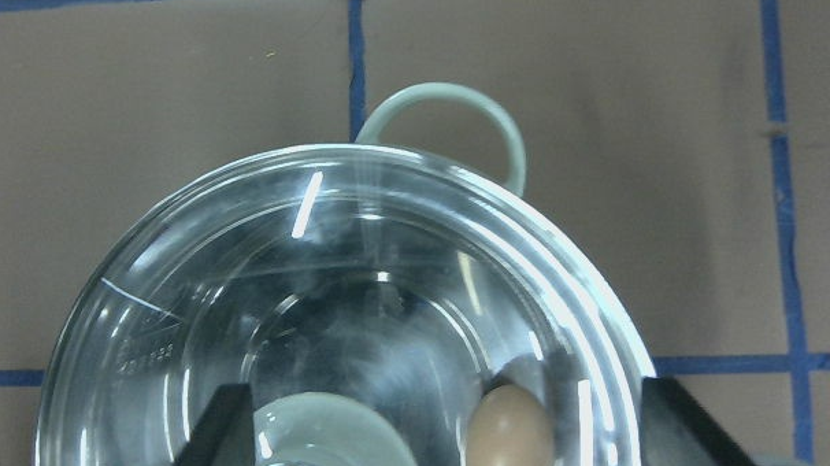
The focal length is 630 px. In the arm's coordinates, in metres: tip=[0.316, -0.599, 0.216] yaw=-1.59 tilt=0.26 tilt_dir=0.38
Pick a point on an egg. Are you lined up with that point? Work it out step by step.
Egg: at (508, 442)
Spot straight below the gripper: (454, 325)
Offset right in the image ≈ 0.024 m
Offset up in the image ≈ -0.051 m
Image right, in the arm's axes = (cos(yaw), sin(yaw)) = (cos(-1.59), sin(-1.59)) = (-0.019, -1.000)
Image up, in the arm's axes = (-sin(yaw), cos(yaw)) = (1.000, -0.019)
Move = offset right · image right + offset up · image up = 0.024 · (-0.019, -1.000) + (-0.051) · (1.000, -0.019) = (-0.051, -0.023) m
Target = tip + move = (0.316, -0.599) + (-0.051, -0.023) = (0.265, -0.622) m
Length of the move = √((-0.051)² + (-0.023)²) = 0.056 m
Lined up (within 0.02 m)? 0.056 ≥ 0.02, so no
